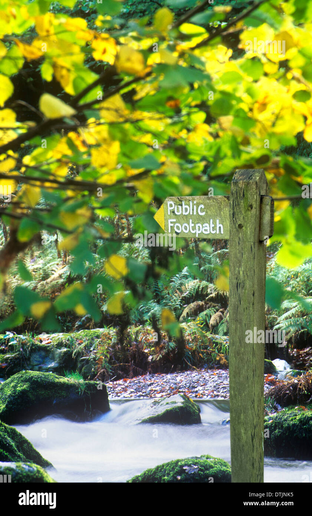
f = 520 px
Question: what is distance of the moss-covered rock @ (187,472) to the camera
A. 1.16 m
B. 2.42 m
Answer: B. 2.42 m

Question: Which one is more distant from the lens: the spot at (210,228) or the spot at (61,407)?
A. the spot at (61,407)
B. the spot at (210,228)
Answer: A. the spot at (61,407)

Question: How far does the arrow-shaped sign @ (207,216) lie from the point of view of this shot?
A. 1.82 m
B. 2.89 m
Answer: A. 1.82 m

Question: The spot at (210,228) and the arrow-shaped sign @ (207,216): distance?
A. 0.04 m
B. 0.03 m
Answer: A. 0.04 m

Question: What is the depth value of the spot at (293,345)?
A. 3.36 m
B. 5.26 m
C. 8.23 m
D. 12.86 m
Answer: A. 3.36 m

Question: For this image, determine the depth of the spot at (297,384).
A. 6.20 m
B. 3.00 m
Answer: B. 3.00 m

